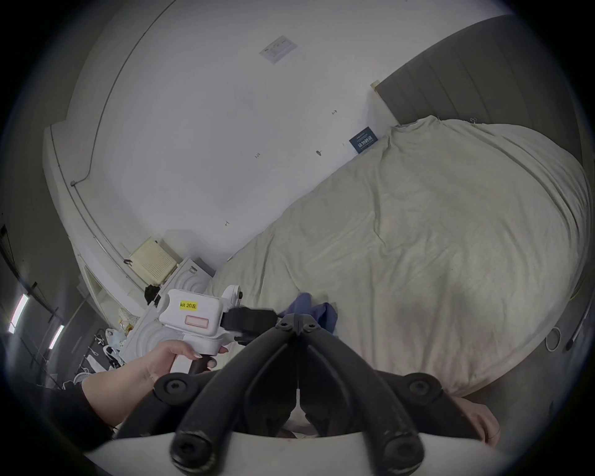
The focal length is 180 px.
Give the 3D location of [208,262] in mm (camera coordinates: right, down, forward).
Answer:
(-991, 273, 1785)

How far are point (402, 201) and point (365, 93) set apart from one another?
1.000m

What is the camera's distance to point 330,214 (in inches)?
25.87

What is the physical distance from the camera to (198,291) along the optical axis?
1476mm

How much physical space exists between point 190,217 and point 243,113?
1.070 m

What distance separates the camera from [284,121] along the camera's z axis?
3.355 feet

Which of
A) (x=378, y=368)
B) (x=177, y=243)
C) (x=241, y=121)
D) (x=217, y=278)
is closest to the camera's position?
(x=378, y=368)

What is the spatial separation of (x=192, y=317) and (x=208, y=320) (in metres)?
0.028

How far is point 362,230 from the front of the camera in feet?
1.459

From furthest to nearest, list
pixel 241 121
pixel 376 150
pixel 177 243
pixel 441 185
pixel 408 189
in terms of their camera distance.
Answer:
pixel 177 243 → pixel 241 121 → pixel 376 150 → pixel 408 189 → pixel 441 185

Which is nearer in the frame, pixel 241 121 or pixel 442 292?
pixel 442 292

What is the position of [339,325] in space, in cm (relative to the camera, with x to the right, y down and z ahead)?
(7.9, 16.4, 29.8)

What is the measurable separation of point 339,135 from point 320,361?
4.121 ft

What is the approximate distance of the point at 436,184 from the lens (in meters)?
0.327

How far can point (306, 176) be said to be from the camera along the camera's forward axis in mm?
1215

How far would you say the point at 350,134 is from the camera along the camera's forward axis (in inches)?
40.38

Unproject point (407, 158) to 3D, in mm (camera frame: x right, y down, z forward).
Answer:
(382, -279, 497)

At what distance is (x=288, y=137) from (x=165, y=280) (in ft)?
5.750

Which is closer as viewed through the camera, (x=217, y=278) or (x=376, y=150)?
(x=376, y=150)

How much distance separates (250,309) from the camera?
0.227 metres

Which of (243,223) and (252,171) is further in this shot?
(243,223)

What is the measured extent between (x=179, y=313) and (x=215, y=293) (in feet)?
2.997

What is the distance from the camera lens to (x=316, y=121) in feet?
3.301
